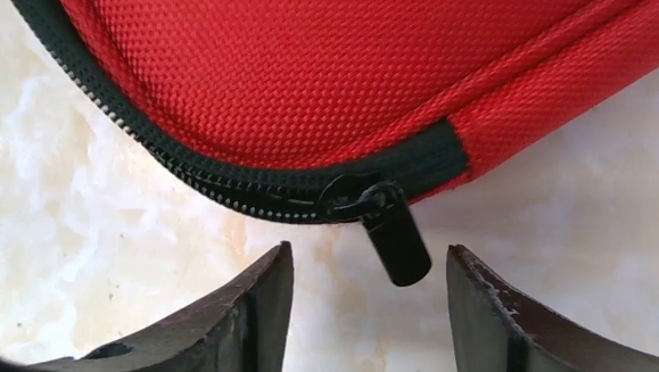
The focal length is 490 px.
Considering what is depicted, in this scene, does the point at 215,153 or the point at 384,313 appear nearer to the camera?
the point at 215,153

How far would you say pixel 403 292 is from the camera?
0.18 metres

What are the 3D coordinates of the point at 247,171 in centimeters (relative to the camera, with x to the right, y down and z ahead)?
(-1.5, -0.3, 9.2)

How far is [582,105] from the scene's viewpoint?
0.320 ft

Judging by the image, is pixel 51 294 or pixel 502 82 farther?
pixel 51 294

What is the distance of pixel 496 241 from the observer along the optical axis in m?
0.17

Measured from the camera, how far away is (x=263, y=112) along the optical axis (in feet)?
0.30

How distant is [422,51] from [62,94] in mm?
159

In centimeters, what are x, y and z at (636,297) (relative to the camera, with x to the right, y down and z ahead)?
(11.3, 4.1, 16.8)

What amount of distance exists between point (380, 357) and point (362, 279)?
29 mm

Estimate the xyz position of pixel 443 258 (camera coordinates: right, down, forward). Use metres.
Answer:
(0.042, 0.027, 0.177)

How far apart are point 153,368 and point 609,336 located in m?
0.17

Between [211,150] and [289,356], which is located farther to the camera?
[289,356]

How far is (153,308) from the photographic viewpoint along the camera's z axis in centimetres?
18.9

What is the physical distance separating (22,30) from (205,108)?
14.9 cm

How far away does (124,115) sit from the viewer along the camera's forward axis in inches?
3.64

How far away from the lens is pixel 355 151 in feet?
0.31

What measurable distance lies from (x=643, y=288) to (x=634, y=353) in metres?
0.12

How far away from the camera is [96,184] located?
19.4cm

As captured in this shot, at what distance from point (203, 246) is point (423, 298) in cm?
8.4

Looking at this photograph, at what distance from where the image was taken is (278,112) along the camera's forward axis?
0.09 meters
